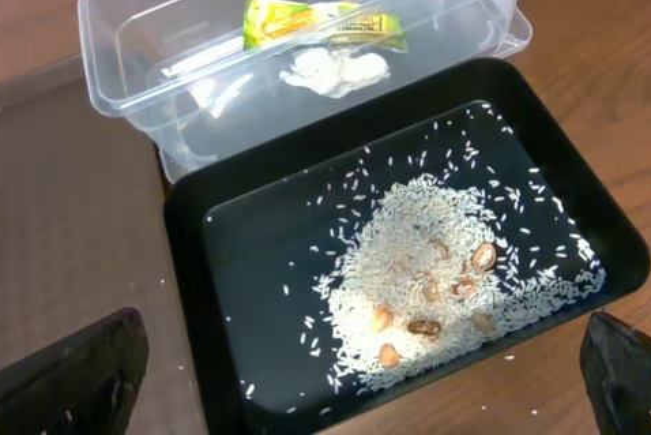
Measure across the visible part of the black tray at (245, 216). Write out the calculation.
True size ~ 27.1 cm
Edge pixels: (188, 329), (585, 166)
Size in pixels = sqrt((585 - 188)**2 + (329 - 166)**2) = 429 px
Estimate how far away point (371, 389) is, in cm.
27.0
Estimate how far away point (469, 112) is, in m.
0.343
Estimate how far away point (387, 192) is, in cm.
32.4
